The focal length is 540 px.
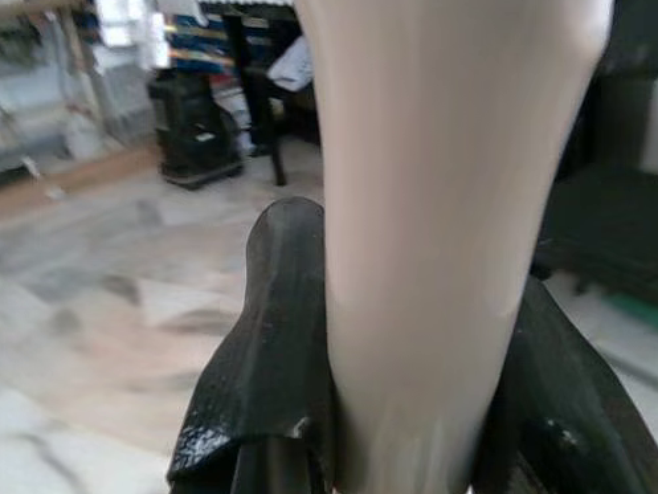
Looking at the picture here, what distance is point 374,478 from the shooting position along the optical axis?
6.9 cm

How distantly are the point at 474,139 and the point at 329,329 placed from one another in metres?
0.027

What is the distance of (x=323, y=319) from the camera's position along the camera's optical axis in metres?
0.068

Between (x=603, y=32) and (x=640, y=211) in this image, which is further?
(x=640, y=211)

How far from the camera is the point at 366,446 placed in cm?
6.6

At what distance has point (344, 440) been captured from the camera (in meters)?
0.068

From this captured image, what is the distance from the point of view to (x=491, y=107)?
0.053 m

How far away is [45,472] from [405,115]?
1.201 metres

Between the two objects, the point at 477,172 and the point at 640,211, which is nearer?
the point at 477,172

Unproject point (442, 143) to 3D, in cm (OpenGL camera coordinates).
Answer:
(1.2, 1.1, -5.5)

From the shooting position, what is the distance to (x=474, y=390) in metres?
0.060

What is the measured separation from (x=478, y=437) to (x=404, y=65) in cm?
4.5

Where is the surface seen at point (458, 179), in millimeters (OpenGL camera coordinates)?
(14, 7, -56)

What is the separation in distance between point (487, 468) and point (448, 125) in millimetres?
40

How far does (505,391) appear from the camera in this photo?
0.200 feet

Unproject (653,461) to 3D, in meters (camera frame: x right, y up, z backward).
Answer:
(0.034, -0.023, -0.056)

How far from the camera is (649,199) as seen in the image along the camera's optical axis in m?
0.866

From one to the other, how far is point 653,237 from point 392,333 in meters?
0.884

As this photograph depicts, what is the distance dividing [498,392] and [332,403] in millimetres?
20

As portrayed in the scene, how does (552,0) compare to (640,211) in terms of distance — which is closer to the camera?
(552,0)

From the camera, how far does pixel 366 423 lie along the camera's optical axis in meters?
0.064
